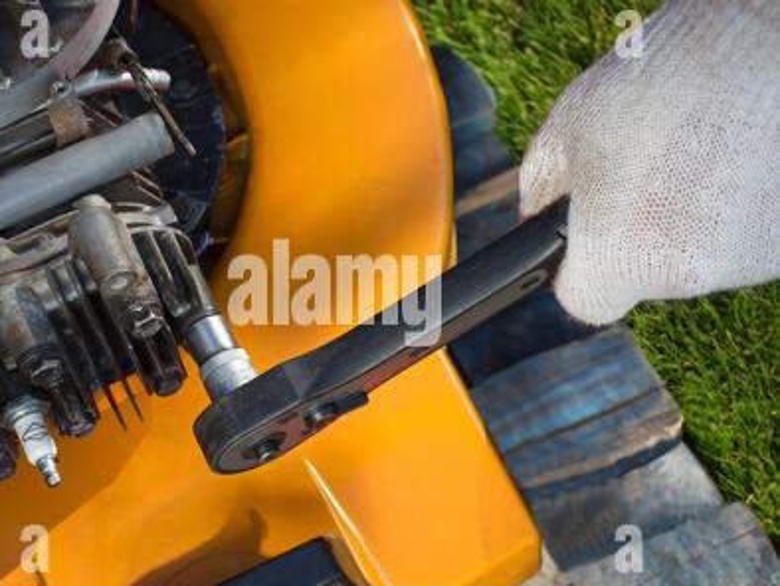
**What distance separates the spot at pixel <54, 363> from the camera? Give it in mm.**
751mm

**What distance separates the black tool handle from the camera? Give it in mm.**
752mm

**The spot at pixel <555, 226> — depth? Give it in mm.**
786mm

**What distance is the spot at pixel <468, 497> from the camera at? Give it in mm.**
871mm

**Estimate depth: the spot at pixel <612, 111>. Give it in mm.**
795mm

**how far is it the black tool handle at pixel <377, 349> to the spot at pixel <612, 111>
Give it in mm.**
138mm

